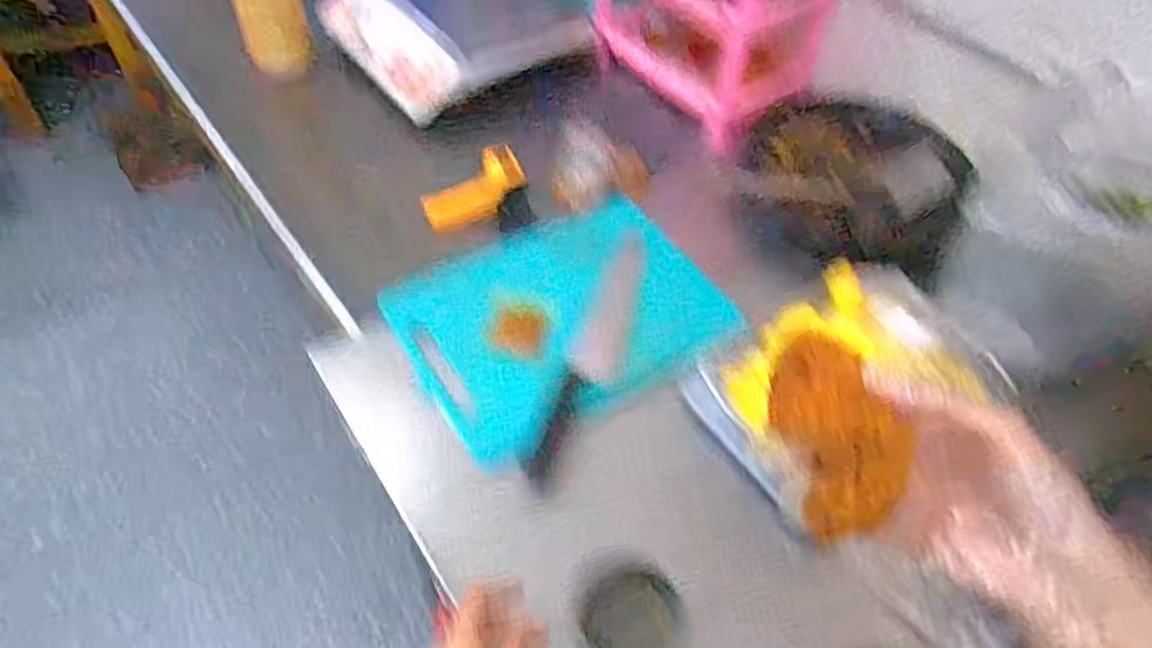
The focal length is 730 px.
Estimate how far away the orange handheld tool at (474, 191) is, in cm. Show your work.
Edges: (431, 228), (518, 160)
Physical size across the line of sight: about 14.0 cm
Size in pixels = sqrt((518 - 431)^2 + (228 - 160)^2) = 110 px
Distance from the camera = focal length * physical size / size in pixels = 730 * 14.0 / 110 = 92.9 cm
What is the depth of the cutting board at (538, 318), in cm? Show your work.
Edges: (425, 393), (674, 245)
Physical size across the line of sight: about 30.7 cm
Size in pixels = sqrt((674 - 425)^2 + (393 - 245)^2) = 290 px
Distance from the camera = focal length * physical size / size in pixels = 730 * 30.7 / 290 = 77.3 cm
